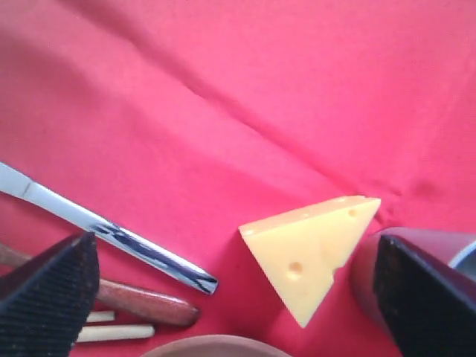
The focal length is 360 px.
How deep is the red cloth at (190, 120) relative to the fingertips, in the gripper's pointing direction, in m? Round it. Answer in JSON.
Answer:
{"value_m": 0.09}
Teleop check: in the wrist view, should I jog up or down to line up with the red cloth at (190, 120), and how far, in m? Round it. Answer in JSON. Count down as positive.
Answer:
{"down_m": -0.02}
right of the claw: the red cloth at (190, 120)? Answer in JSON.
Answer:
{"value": false}
